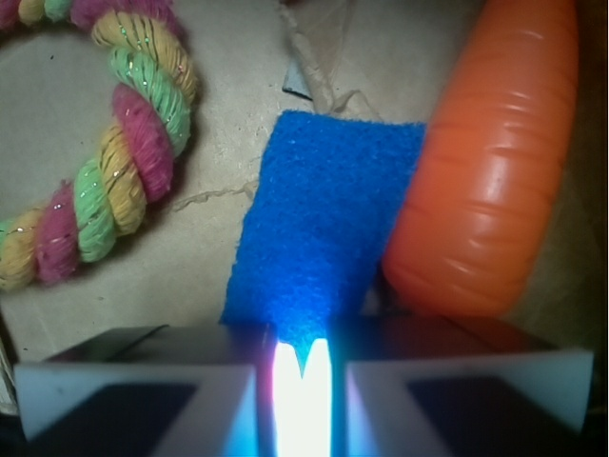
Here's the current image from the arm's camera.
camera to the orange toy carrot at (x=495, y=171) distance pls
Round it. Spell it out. six centimetres
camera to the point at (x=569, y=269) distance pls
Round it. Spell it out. seven centimetres
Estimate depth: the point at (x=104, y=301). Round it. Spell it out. eight centimetres
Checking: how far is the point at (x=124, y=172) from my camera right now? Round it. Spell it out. seven centimetres
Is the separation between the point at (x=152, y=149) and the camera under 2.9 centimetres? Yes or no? no
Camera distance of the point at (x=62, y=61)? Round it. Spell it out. eight centimetres
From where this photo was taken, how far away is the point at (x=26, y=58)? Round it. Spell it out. eight centimetres
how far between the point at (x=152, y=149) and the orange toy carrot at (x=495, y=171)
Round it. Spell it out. seven centimetres
